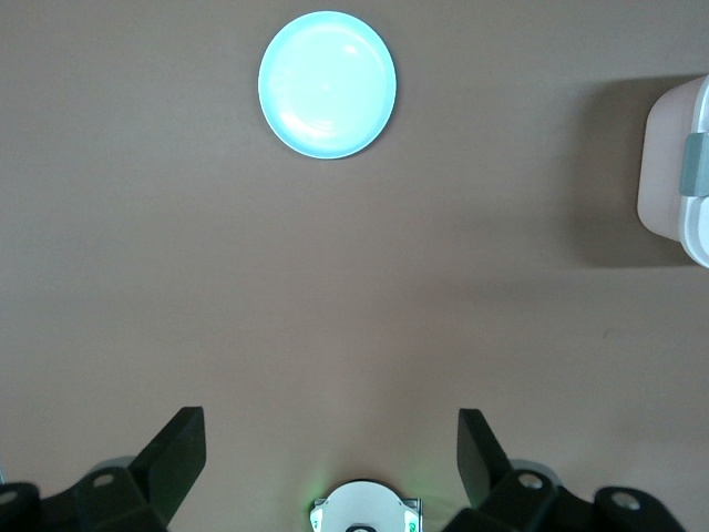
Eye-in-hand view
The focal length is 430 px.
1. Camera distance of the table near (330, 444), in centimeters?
It's about 72.3 cm away.
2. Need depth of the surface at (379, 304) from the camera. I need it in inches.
Looks like 25.9 in.
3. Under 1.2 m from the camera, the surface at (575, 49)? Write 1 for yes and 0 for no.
1
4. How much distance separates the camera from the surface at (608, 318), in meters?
The surface at (608, 318) sits about 0.646 m away.
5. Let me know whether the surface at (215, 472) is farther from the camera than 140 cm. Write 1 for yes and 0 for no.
0
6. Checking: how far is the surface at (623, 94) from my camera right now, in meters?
Looks like 0.570 m.
